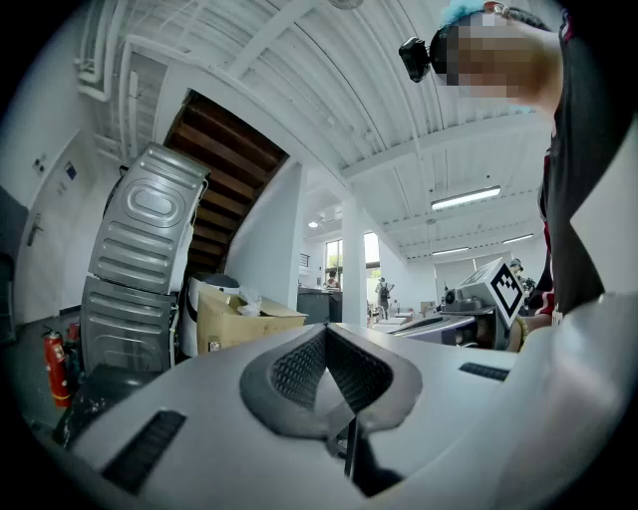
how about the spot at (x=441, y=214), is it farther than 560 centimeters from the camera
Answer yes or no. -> No
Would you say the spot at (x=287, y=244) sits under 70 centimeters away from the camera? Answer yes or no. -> No
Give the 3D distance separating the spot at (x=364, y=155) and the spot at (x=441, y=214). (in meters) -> 2.374 meters
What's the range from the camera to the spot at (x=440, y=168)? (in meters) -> 1.741 meters
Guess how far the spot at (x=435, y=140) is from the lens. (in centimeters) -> 122.2 centimeters
